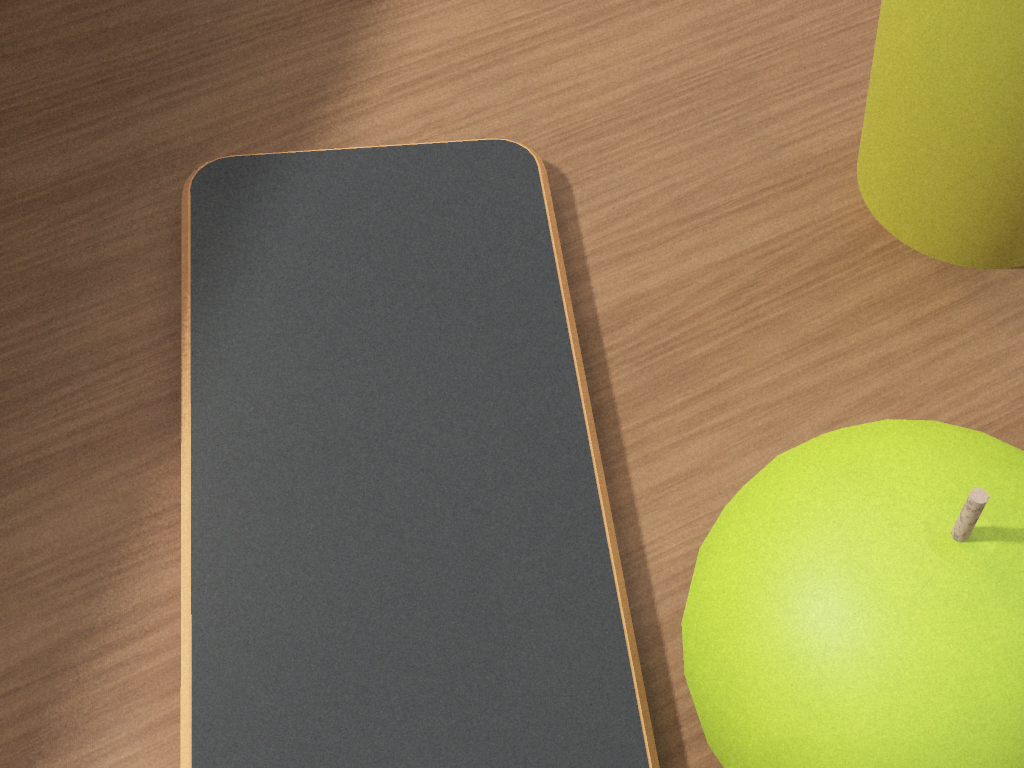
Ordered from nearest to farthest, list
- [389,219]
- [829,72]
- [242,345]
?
[242,345] < [389,219] < [829,72]

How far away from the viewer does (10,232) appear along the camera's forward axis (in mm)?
331

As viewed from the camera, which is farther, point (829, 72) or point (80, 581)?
point (829, 72)

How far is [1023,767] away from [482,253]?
0.15m

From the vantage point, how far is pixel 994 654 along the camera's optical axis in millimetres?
210

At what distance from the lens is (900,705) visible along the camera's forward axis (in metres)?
0.21

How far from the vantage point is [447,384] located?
30.0 cm

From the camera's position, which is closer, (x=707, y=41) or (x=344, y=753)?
(x=344, y=753)

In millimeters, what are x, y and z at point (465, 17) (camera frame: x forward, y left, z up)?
(376, 11, 88)

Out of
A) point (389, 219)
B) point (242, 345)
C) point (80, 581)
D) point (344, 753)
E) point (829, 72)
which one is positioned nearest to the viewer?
point (344, 753)

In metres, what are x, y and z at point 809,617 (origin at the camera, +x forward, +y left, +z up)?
(0.217, -0.041, -0.032)

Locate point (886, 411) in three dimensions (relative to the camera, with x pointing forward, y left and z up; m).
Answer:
(0.310, -0.074, -0.005)

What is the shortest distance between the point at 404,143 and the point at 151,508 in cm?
10.6

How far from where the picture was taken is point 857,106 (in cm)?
36.2

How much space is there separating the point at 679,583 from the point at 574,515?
0.02 metres

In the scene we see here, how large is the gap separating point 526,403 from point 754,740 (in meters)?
0.09

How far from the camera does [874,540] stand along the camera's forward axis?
21.8 cm

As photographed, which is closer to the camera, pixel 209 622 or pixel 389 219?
pixel 209 622

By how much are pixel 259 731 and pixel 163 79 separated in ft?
0.55

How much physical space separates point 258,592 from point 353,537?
20 mm

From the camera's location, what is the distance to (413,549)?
27.8 centimetres

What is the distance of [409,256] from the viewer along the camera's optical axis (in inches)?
12.56

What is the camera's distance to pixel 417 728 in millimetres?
258
